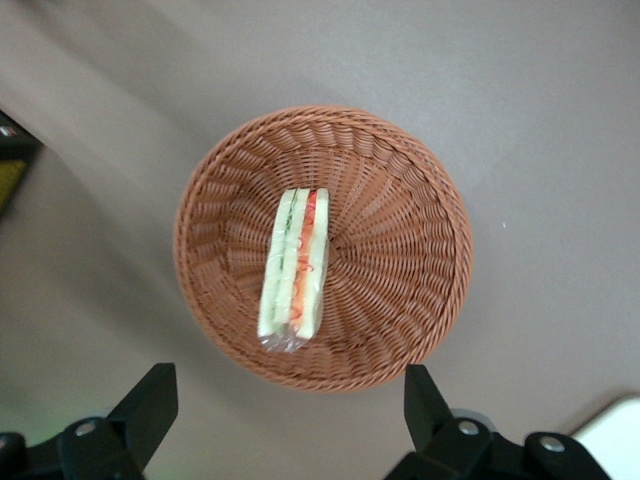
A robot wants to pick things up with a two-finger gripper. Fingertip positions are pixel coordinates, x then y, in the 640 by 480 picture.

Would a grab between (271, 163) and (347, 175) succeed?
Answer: No

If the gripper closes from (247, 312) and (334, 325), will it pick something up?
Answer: Yes

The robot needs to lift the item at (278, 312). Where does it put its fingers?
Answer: [[252, 290], [333, 297]]

